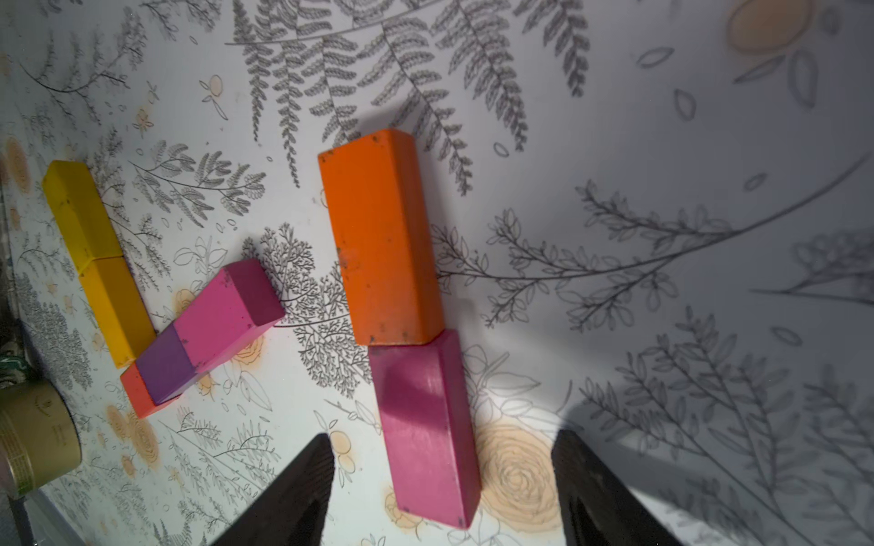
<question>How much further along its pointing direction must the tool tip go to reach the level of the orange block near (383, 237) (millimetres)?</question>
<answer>22 mm</answer>
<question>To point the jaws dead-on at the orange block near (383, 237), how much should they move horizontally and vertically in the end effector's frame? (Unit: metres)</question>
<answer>0.018 m left and 0.057 m up</answer>
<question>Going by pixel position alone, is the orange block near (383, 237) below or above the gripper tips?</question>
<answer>above</answer>
